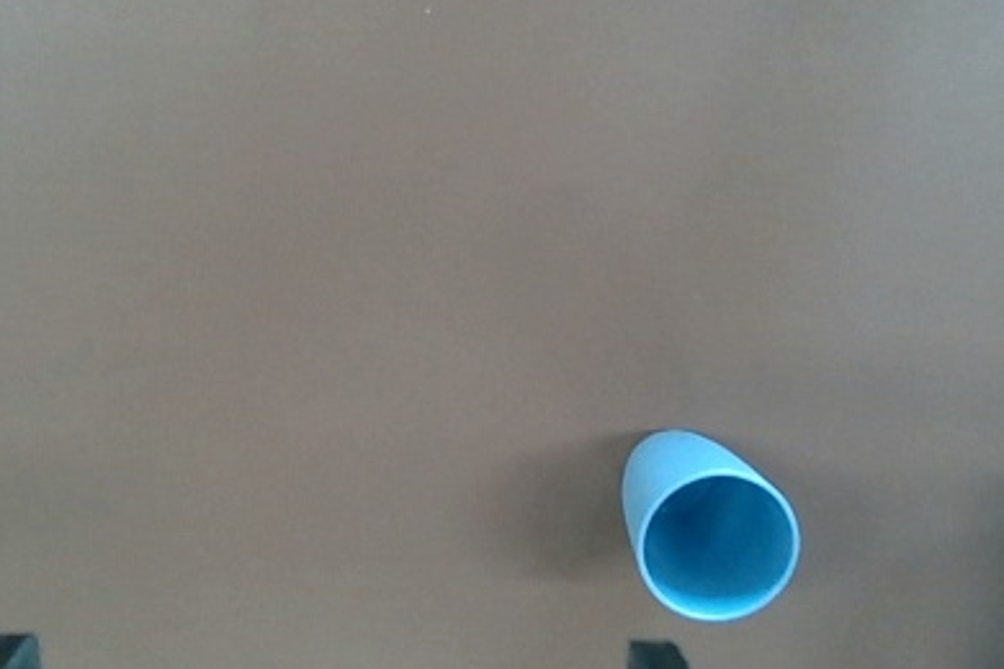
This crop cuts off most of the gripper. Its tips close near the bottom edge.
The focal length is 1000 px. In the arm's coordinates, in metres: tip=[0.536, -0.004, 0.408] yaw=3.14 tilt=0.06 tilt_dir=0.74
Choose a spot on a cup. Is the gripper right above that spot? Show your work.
Cup: at (714, 528)
Going straight down, the gripper lands at: (411, 296)
Offset right in the image ≈ 0.169 m
Offset up in the image ≈ -0.128 m
Image right, in the arm's axes = (cos(yaw), sin(yaw)) = (cos(3.14), sin(3.14)) = (-1.000, 0.002)
Image up, in the arm's axes = (-sin(yaw), cos(yaw)) = (-0.002, -1.000)
Move = offset right × image right + offset up × image up = 0.169 × (-1.000, 0.002) + (-0.128) × (-0.002, -1.000) = (-0.169, 0.128) m
Goal = tip + move = (0.536, -0.004) + (-0.169, 0.128) = (0.367, 0.124) m
Length of the move = √((-0.169)² + 0.128²) = 0.212 m
Lined up (within 0.02 m)? 0.212 ≥ 0.02, so no
